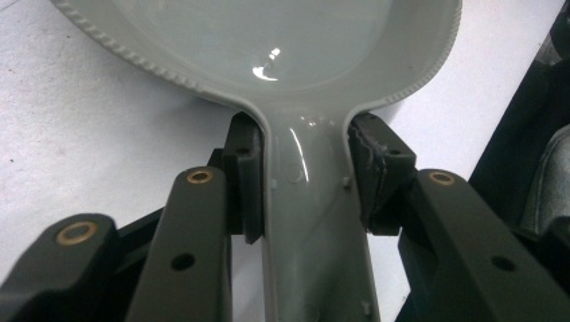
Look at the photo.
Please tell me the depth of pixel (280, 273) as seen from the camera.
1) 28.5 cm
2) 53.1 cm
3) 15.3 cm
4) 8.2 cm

4

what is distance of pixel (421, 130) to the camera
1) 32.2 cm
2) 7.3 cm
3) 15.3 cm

3

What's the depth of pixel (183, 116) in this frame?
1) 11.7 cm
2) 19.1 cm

1

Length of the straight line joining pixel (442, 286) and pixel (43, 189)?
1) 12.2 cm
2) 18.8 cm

1

